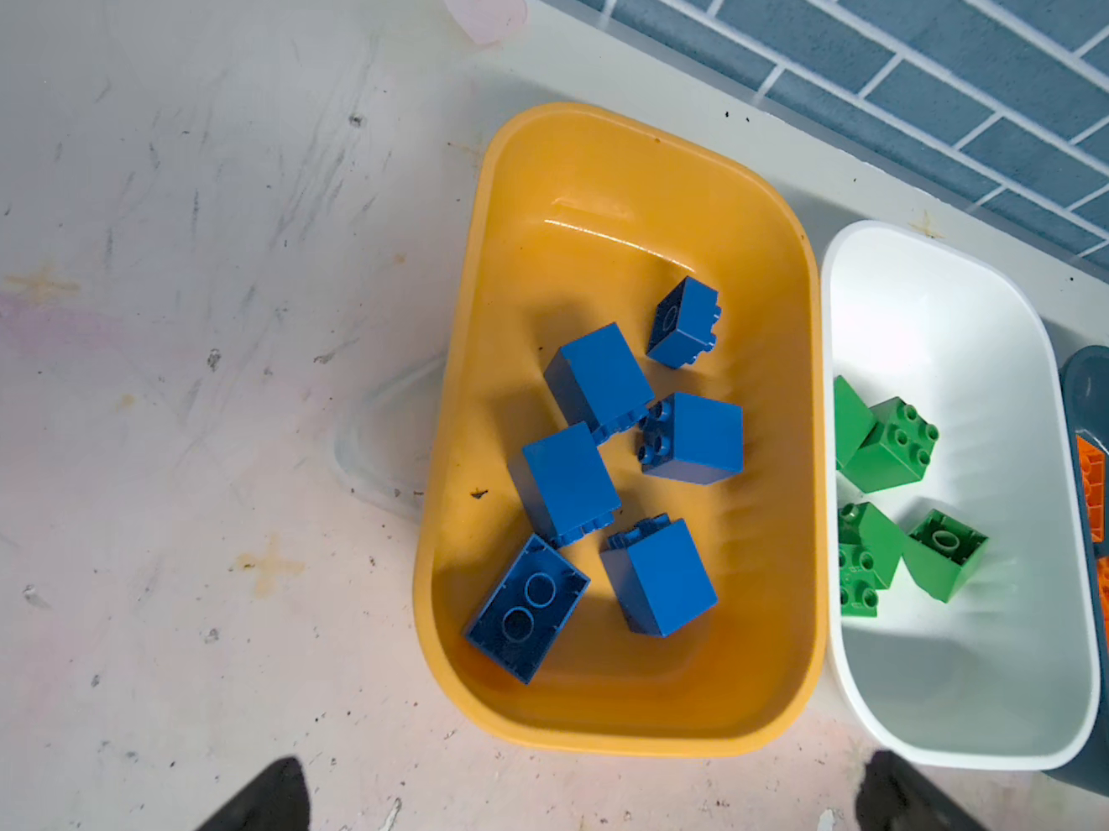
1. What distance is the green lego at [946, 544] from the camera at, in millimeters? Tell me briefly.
326 mm.
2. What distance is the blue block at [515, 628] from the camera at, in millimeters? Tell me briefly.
238 mm.
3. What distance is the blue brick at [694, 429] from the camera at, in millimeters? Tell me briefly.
268 mm.
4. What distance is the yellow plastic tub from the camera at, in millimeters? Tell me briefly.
297 mm.
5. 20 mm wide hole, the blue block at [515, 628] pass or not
no
